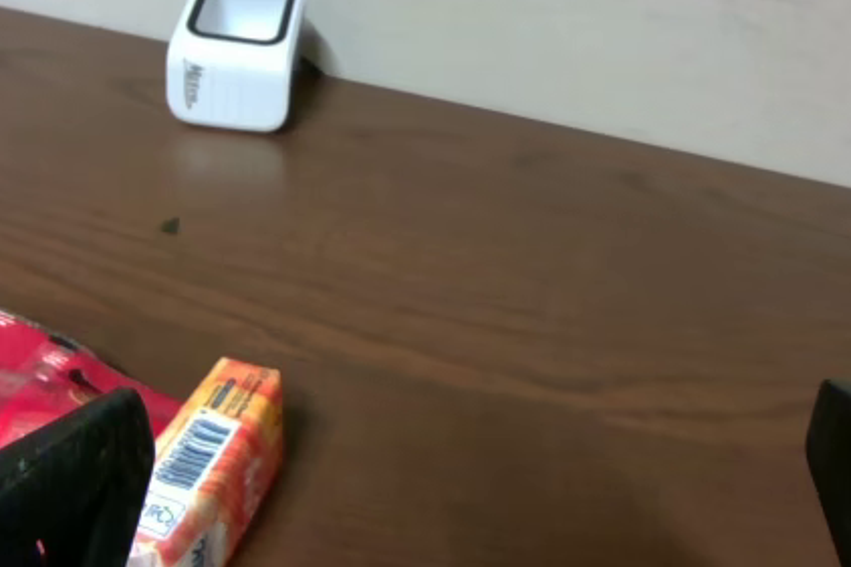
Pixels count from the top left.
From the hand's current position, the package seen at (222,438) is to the left.
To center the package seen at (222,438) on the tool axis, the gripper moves 0.082 m to the left and 0.088 m down.
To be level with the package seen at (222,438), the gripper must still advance 0.090 m.
